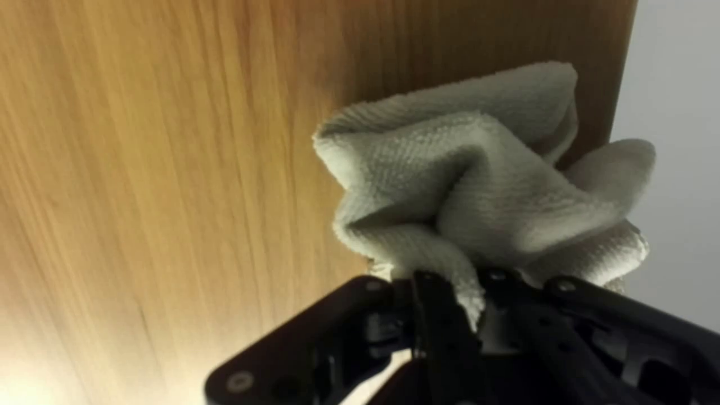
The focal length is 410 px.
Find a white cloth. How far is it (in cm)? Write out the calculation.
Position in the image: (484, 180)
Edges: (337, 236), (655, 157)
Size in the image = √((655 - 337)² + (236 - 157)²) = 328 px
Real size ≈ 11.3 cm
Depth = focal length × real size / size in the image = 410 × 11.3 / 328 = 14.1 cm
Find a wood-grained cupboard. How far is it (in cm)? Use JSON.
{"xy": [169, 169], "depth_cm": 16.7}
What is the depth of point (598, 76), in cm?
14.6
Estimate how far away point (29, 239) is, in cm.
18.3
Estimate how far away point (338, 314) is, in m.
0.107
